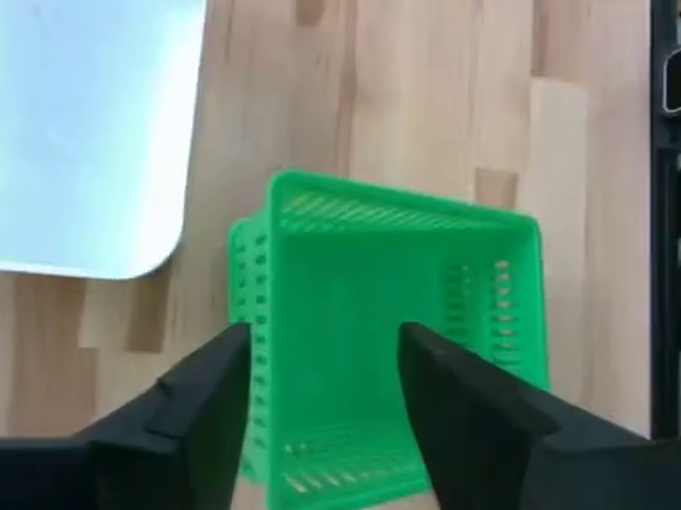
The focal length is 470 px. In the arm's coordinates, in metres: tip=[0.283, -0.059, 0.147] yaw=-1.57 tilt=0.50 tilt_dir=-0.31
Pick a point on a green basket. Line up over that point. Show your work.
Green basket: pixel (361, 258)
Where the gripper would land: (259, 334)
Offset right in the image ~ 0.057 m
Offset up in the image ~ 0.044 m
Image right, in the arm's axes = (cos(yaw), sin(yaw)) = (cos(-1.57), sin(-1.57)) = (0.001, -1.000)
Image up, in the arm's axes = (-sin(yaw), cos(yaw)) = (1.000, 0.001)
Move = offset right * image right + offset up * image up = 0.057 * (0.001, -1.000) + 0.044 * (1.000, 0.001) = (0.044, -0.057) m
Target = tip + move = (0.283, -0.059) + (0.044, -0.057) = (0.327, -0.116) m
Length of the move = sqrt(0.044**2 + (-0.057)**2) = 0.072 m
Lined up to begin with (within 0.02 m)? 0.072 >= 0.02, so no
